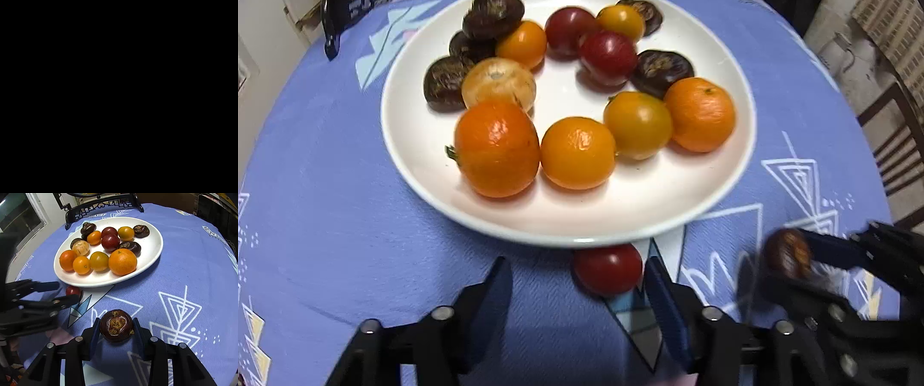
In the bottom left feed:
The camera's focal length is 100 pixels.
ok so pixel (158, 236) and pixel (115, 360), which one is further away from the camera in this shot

pixel (158, 236)

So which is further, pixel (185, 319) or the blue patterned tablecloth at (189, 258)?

blue patterned tablecloth at (189, 258)

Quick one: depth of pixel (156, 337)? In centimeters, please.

7.5

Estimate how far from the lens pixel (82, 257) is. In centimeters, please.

17.1

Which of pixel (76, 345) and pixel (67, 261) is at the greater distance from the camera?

pixel (67, 261)

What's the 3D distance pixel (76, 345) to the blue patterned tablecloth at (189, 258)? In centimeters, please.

25.2

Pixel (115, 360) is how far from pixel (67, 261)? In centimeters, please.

19.1

